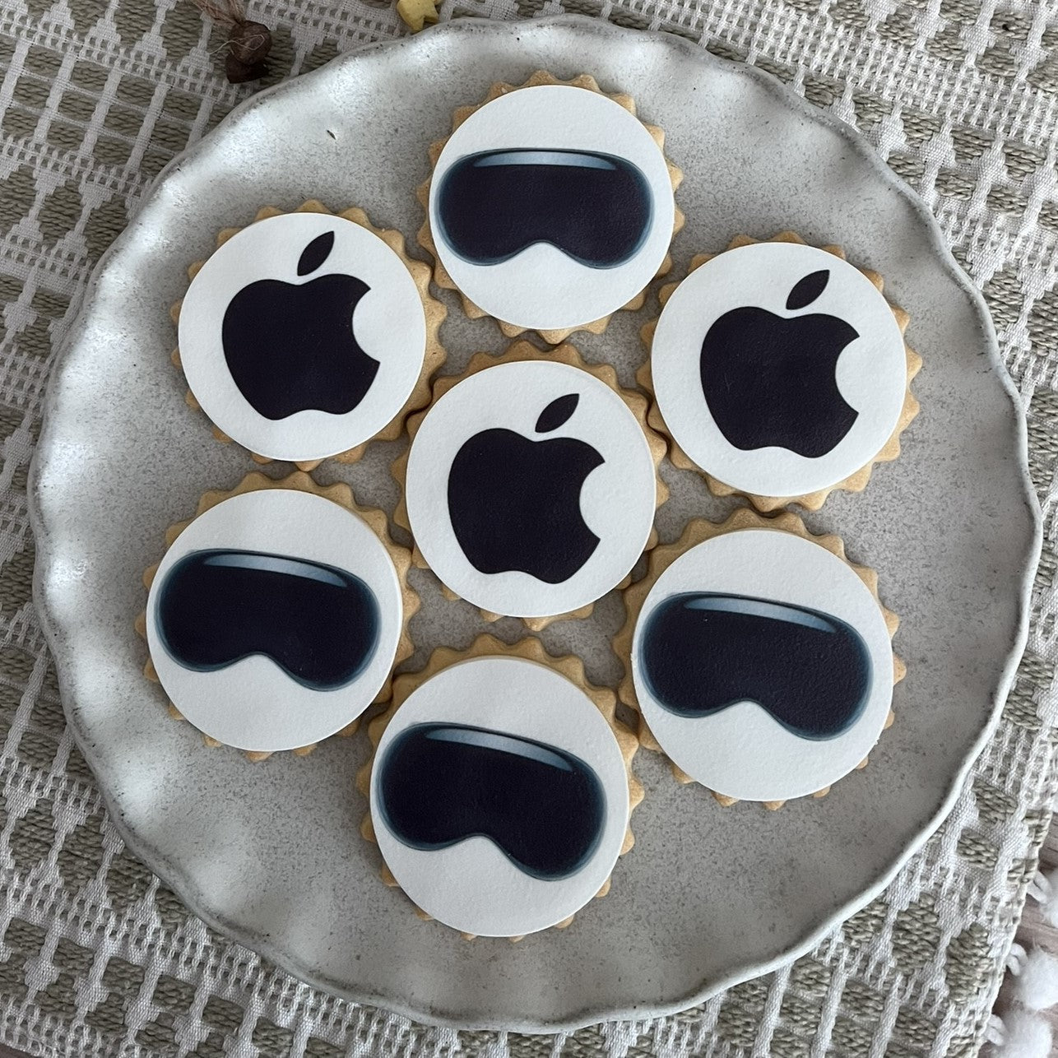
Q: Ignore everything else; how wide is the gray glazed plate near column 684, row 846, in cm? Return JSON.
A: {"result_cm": 26.8}
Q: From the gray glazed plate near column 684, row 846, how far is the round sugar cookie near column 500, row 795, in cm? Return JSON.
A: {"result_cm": 5.1}
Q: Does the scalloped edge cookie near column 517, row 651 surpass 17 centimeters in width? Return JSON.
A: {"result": false}
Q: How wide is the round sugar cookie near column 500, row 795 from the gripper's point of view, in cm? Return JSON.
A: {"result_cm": 7.7}
